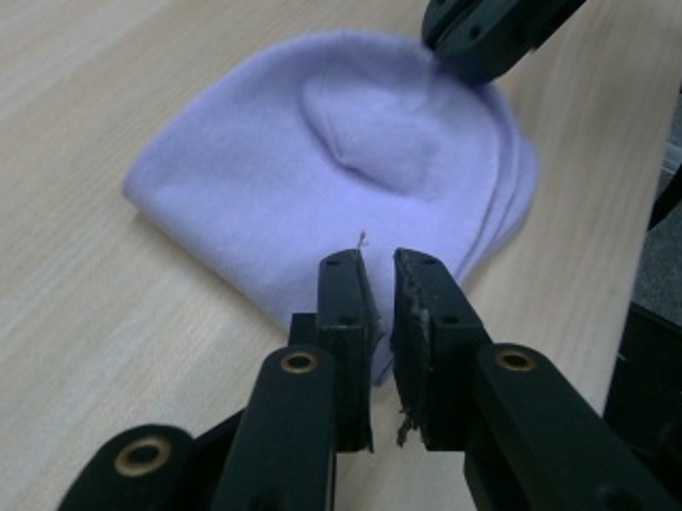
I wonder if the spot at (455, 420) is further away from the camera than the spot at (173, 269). No.
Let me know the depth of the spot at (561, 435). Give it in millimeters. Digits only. 51
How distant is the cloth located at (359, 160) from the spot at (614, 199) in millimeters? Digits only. 102
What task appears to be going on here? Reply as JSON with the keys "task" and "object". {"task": "handling or folding fabric", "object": "light purple cloth"}
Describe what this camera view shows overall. A light purple piece of fabric lies folded on a pale wooden table. The black jaws of a gripper reach in from the bottom of the view, and another black gripper part touches the fabric near the top right. A dark area is visible past the table's edge on the right.
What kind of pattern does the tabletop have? It has a pale, streaky wood grain.
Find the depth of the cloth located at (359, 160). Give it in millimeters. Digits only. 123
